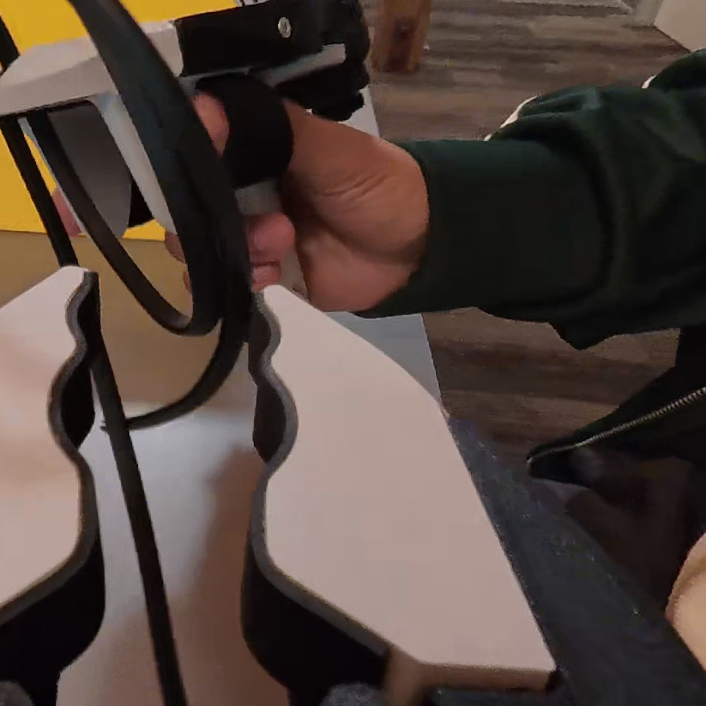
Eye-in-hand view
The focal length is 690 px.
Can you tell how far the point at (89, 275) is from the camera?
12 centimetres, roughly.
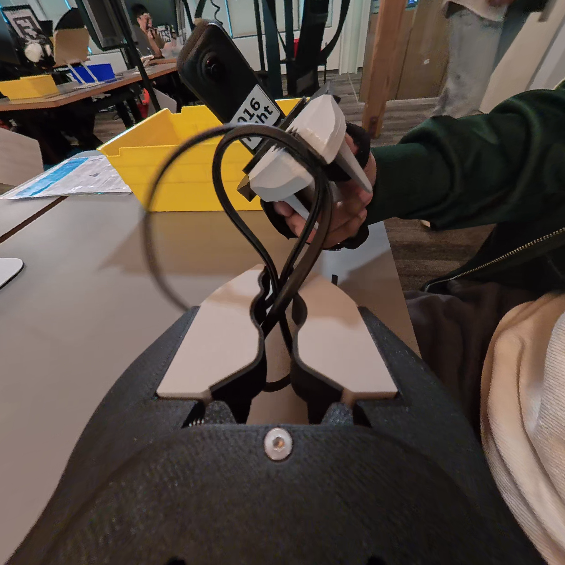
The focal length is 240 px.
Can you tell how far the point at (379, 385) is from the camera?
7 centimetres, roughly.
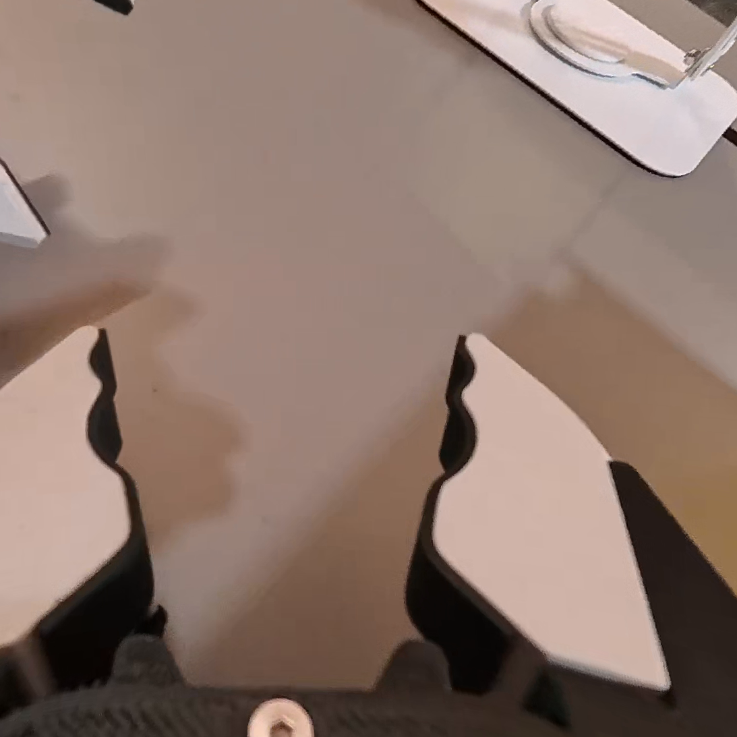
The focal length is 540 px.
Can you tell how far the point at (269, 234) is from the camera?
23 centimetres, roughly.
